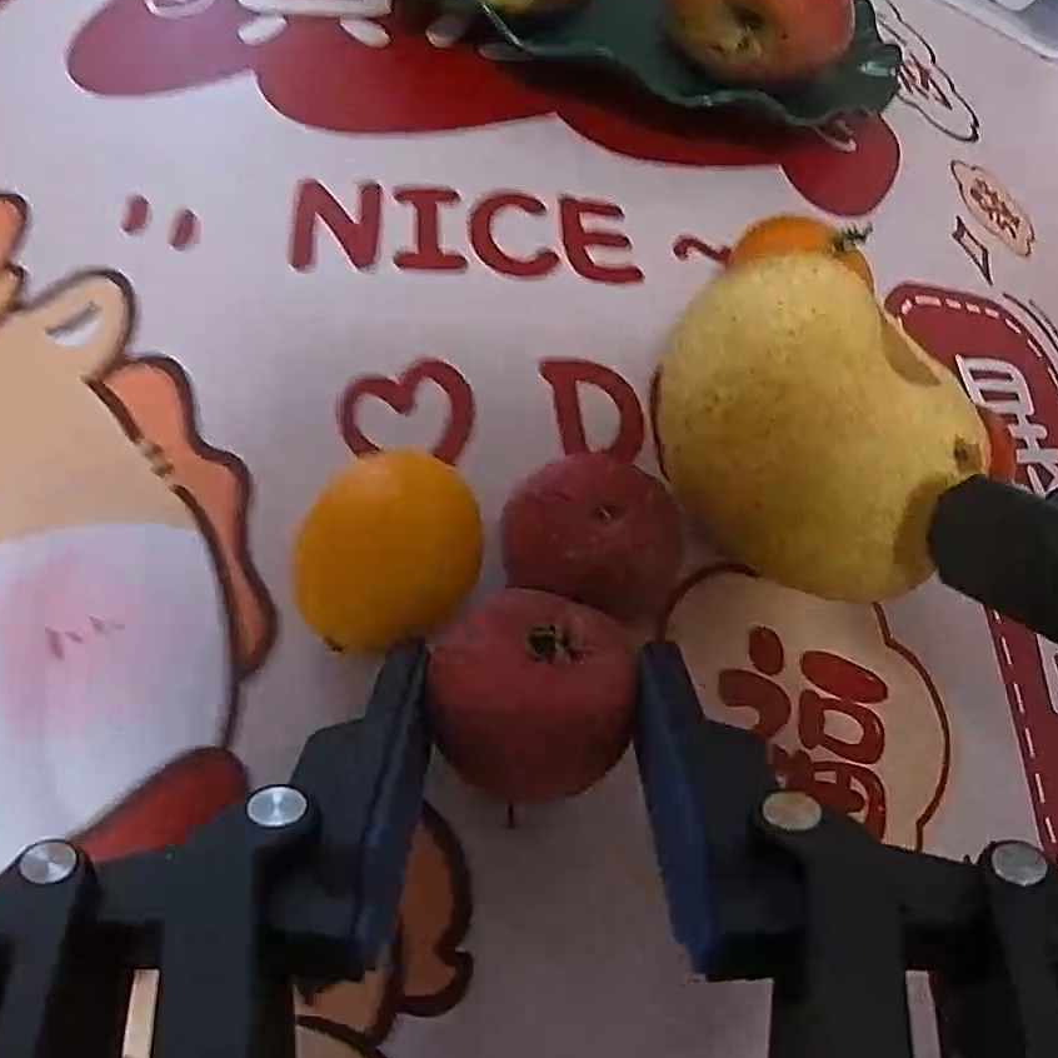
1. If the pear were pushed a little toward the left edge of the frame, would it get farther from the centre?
no
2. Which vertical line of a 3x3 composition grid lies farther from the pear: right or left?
left
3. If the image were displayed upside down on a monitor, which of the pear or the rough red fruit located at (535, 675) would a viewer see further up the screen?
the rough red fruit
